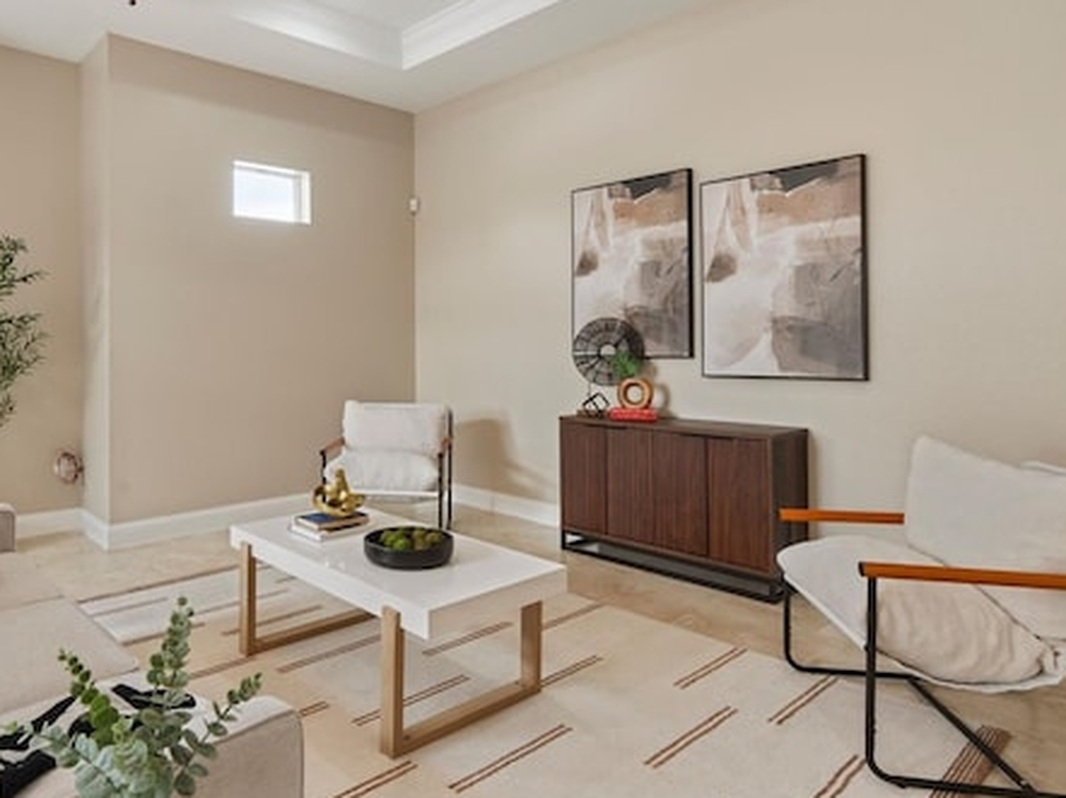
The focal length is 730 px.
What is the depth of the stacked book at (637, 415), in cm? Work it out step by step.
Edge pixels: (608, 413), (659, 414)
Actual size ≈ 27.6 cm
Apparent size = √((659 - 608)² + (414 - 413)²) = 51 px
Distance from the camera = focal length · actual size / apparent size = 730 · 27.6 / 51 = 395.1 cm
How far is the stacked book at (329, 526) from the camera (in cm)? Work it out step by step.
Edge pixels: (290, 522), (368, 523)
Actual size ≈ 30.0 cm
Apparent size = √((368 - 290)² + (523 - 522)²) = 78 px
Distance from the camera = focal length · actual size / apparent size = 730 · 30.0 / 78 = 280.8 cm
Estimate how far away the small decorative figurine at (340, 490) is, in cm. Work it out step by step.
Edge pixels: (312, 497), (364, 497)
Actual size ≈ 21.0 cm
Apparent size = 364 - 312 = 52 px
Distance from the camera = focal length · actual size / apparent size = 730 · 21.0 / 52 = 294.8 cm
